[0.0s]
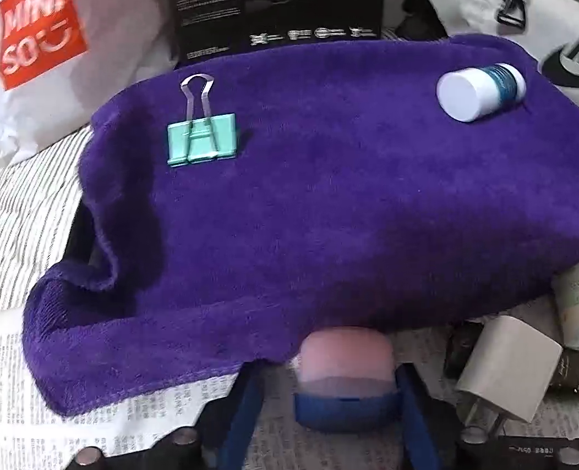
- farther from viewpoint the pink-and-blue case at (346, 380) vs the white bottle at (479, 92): The white bottle.
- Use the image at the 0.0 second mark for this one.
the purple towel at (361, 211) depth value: 0.162 meters.
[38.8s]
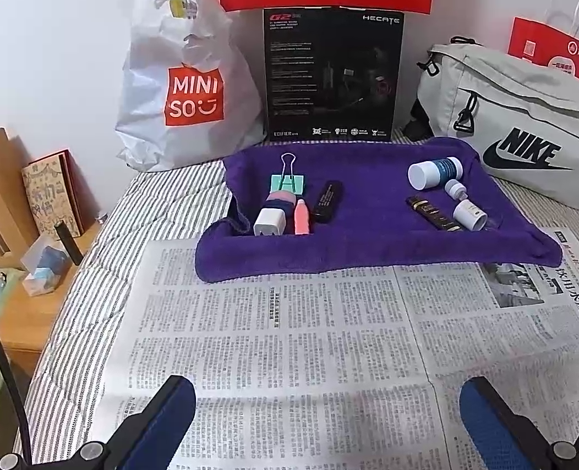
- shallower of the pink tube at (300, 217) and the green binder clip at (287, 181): The pink tube.
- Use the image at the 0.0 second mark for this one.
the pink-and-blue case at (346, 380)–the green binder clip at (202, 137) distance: 0.159 meters.
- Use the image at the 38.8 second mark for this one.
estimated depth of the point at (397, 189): 0.432 meters.
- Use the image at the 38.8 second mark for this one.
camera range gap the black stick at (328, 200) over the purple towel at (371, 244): 0.083 meters.
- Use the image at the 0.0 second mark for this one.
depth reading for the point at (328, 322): 0.105 meters.
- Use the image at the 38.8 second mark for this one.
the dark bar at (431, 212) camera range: 0.370 meters.
